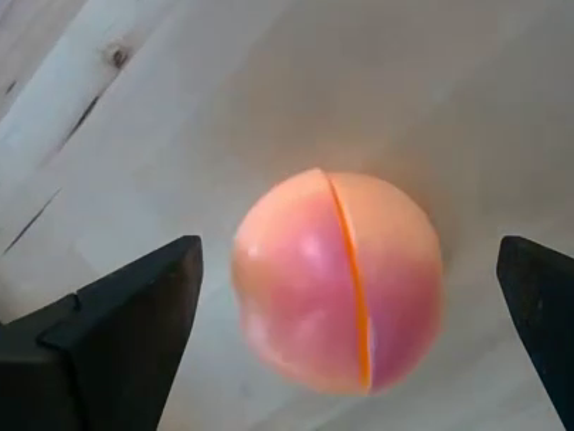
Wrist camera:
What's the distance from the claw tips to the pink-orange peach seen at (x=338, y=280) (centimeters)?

It's 1.5 centimeters.

